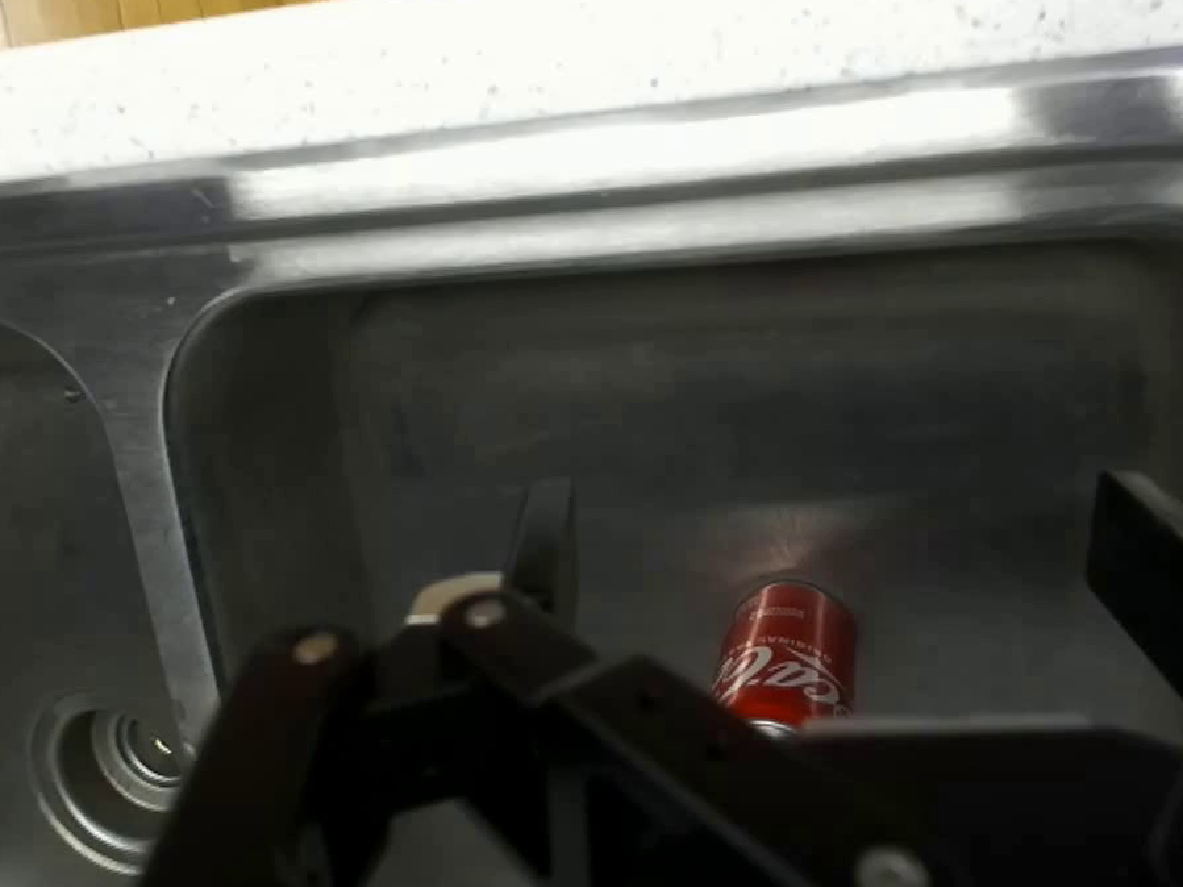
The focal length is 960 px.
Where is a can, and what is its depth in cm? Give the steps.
Position in the image: (788, 652)
Edges: (727, 637), (853, 673)
Span in the image = sqrt((853 - 727)^2 + (673 - 637)^2) = 131 px
Physical span ≈ 5.2 cm
Distance from the camera = focal length * physical span / span in the image = 960 * 5.2 / 131 = 38.1 cm
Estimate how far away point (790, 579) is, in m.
0.423
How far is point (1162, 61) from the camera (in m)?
0.228
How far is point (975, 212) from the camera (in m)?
0.251
